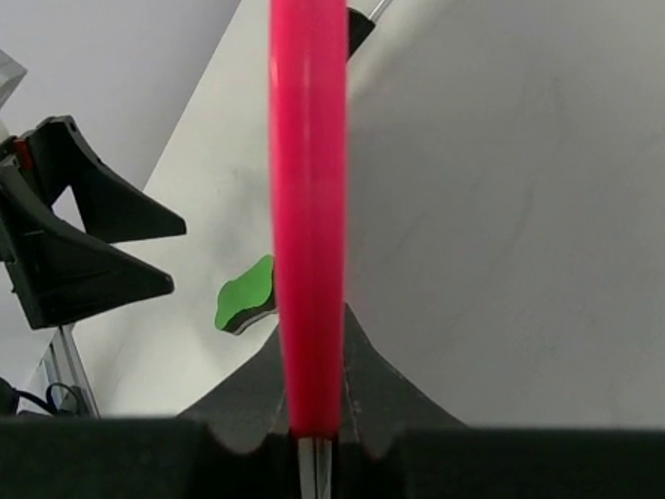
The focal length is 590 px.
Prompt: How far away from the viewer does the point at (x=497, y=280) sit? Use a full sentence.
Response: The photo places the point at (x=497, y=280) at a depth of 27.8 cm.

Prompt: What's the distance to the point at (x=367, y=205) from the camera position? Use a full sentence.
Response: From the lens, the point at (x=367, y=205) is about 38.5 cm away.

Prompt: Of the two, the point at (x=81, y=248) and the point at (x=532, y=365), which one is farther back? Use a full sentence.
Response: Of the point at (x=81, y=248) and the point at (x=532, y=365), the more distant from the viewpoint is the point at (x=81, y=248).

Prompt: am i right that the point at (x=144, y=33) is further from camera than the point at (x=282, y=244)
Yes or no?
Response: Yes

